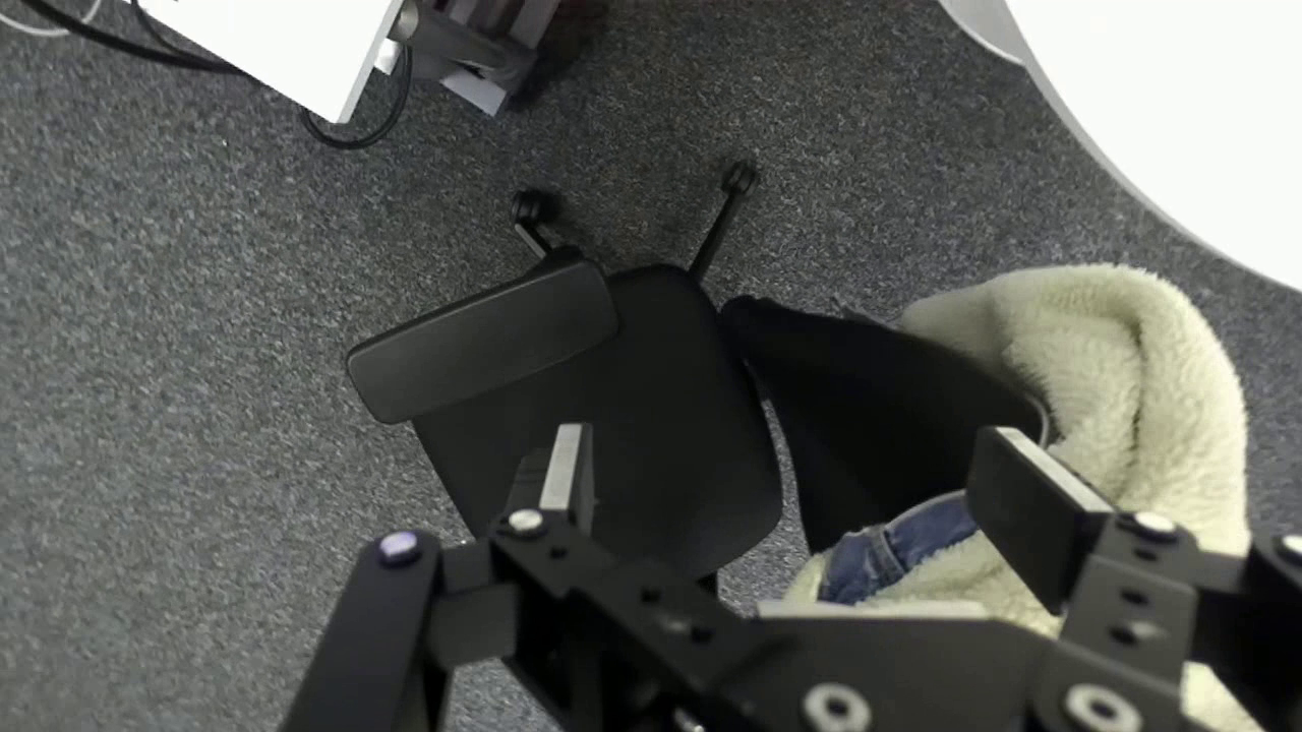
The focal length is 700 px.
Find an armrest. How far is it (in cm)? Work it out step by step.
Pixel: (485, 342)
Edges: (358, 392), (609, 292)
Apparent size = √((609 − 358)² + (392 − 292)²) = 270 px
True size ≈ 23.6 cm
Depth = focal length × true size / apparent size = 700 × 23.6 / 270 = 61.2 cm
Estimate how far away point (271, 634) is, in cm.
159.6
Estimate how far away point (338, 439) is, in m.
1.431
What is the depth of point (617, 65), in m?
1.196
